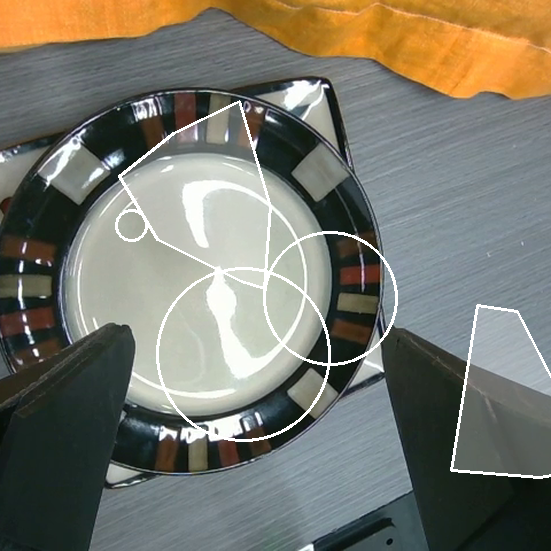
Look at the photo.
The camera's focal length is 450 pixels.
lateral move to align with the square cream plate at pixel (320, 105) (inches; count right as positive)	1.5
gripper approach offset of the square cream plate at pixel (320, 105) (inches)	6.9
